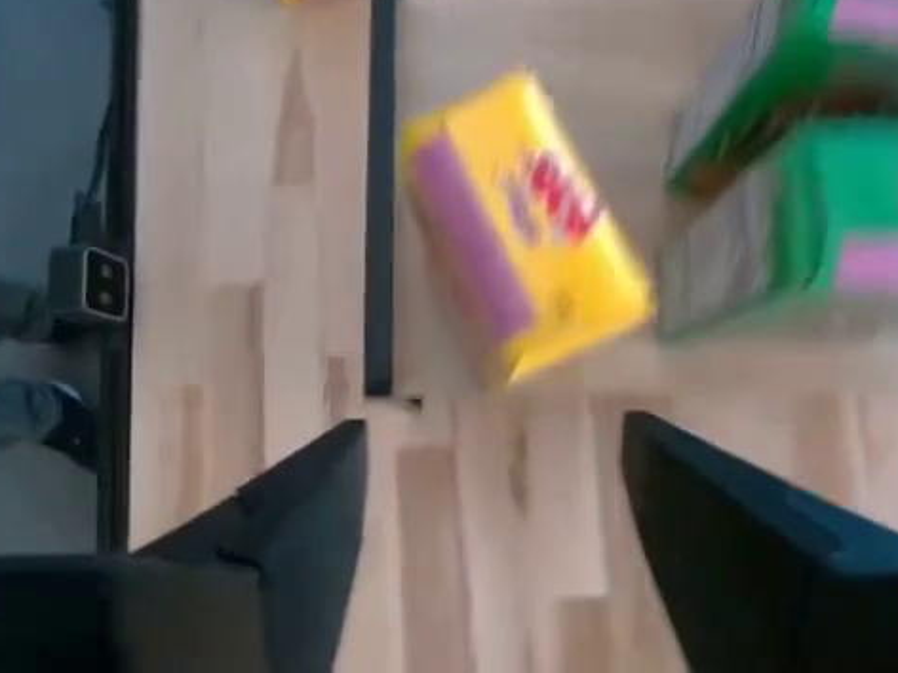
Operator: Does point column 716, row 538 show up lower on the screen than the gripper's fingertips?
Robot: yes
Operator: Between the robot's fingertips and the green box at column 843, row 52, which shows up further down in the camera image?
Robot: the robot's fingertips
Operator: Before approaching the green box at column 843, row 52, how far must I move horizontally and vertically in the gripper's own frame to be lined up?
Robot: 10.1 cm to the right; 6.9 cm up
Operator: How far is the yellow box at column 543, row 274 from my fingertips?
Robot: ~5.6 cm
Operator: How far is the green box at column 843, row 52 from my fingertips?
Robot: ~15.2 cm
